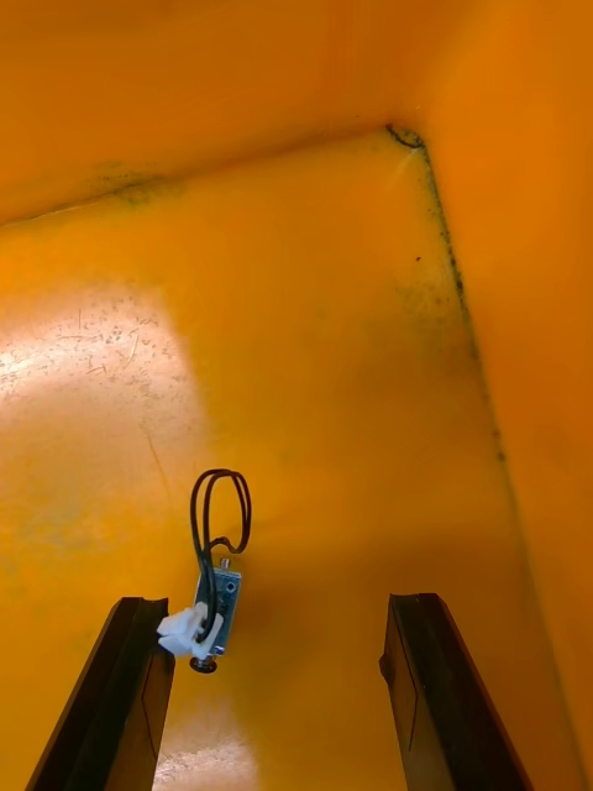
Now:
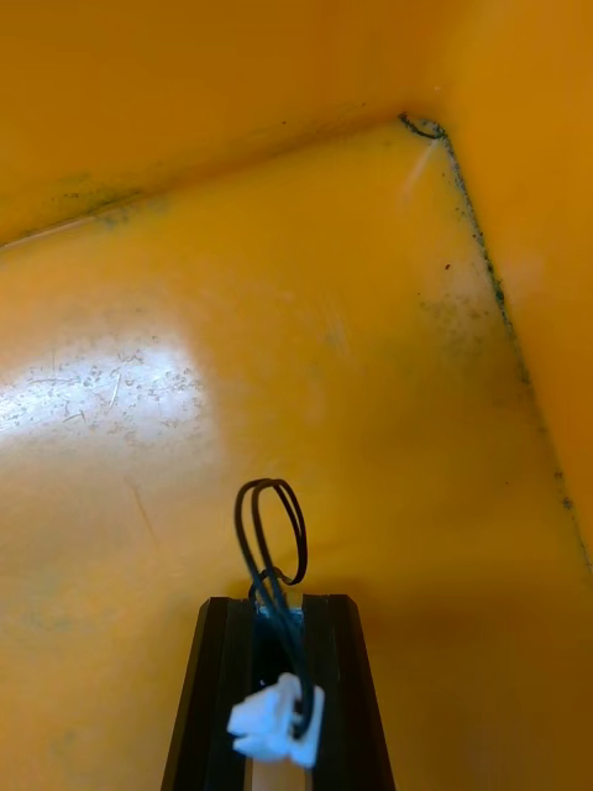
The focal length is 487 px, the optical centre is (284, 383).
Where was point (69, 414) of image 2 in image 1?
[92, 367]
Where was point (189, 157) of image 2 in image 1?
[206, 151]
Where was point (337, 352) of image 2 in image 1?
[323, 325]
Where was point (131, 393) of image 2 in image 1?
[147, 351]
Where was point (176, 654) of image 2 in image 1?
[178, 570]
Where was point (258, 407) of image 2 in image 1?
[255, 368]
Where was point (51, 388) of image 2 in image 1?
[76, 344]
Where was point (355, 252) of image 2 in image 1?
[342, 241]
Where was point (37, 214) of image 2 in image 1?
[70, 191]
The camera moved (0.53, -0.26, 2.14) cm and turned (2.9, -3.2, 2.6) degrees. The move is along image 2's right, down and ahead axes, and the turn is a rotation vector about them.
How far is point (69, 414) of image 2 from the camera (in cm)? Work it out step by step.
Match in image 1: (92, 367)
Lens distortion: small
Without the rotation = (92, 367) rotated by (-2.9, 3.2, -2.6) degrees = (123, 400)
Disparity in x = 123 - 69 = 54 px
Pixels from centre = 123 - 284 = -161 px
Depth = (focal length · move right - pixels from centre · move ahead) / disparity = (487 · 0.53 - (-161) · 2.14) / 54 = (258.11 - (-344.54)) / 54 = 602.65 / 54 = 11.2 cm
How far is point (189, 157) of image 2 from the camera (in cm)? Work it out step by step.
Match in image 1: (206, 151)
Lens distortion: small
Without the rotation = (206, 151) rotated by (-2.9, 3.2, -2.6) degrees = (226, 185)
Disparity in x = 226 - 189 = 37 px
Pixels from centre = 226 - 284 = -58 px
Depth = (focal length · move right - pixels from centre · move ahead) / disparity = (487 · 0.53 - (-58) · 2.14) / 37 = (258.11 - (-124.12)) / 37 = 382.23 / 37 = 10.3 cm
